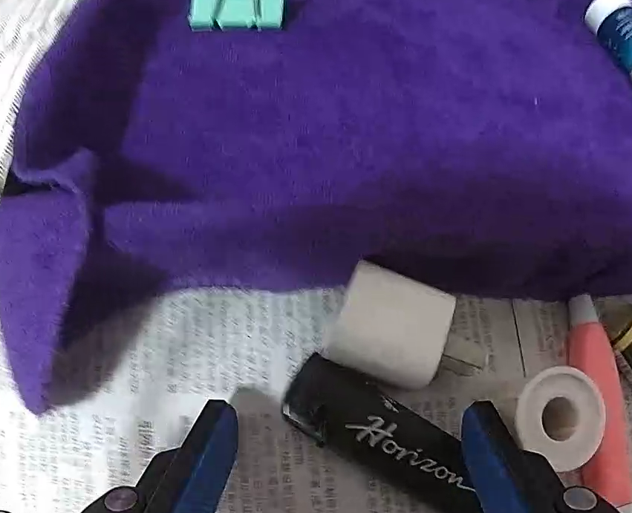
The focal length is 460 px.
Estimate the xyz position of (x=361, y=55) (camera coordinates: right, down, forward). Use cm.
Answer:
(1.8, -8.8, 18.4)

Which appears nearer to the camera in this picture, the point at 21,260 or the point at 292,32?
the point at 21,260

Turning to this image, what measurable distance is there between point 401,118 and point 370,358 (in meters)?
0.100

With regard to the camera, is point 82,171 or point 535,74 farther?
point 535,74

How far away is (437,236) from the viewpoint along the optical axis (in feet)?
0.374

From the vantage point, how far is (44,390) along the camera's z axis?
102 millimetres

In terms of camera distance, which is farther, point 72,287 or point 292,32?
point 292,32

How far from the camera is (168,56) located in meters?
0.176

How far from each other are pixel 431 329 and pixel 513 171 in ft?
0.286

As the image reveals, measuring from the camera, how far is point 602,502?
63 mm

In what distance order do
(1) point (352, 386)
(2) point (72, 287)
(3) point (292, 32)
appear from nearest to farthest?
(2) point (72, 287), (1) point (352, 386), (3) point (292, 32)

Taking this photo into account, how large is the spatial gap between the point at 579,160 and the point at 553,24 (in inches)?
4.28

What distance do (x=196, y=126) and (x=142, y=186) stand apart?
3.2cm

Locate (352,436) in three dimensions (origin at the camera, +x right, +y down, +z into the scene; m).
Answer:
(0.009, 0.048, 0.115)

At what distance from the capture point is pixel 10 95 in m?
0.173

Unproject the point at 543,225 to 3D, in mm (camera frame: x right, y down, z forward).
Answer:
(63, -10, 116)

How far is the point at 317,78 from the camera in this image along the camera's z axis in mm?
175

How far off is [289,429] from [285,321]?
0.032 metres

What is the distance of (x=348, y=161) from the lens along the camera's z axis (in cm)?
15.8

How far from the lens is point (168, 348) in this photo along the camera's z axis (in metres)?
0.131

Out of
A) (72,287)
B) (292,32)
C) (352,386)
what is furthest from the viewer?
(292,32)

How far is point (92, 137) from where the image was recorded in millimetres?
143

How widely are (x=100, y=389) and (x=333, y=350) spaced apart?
72 millimetres
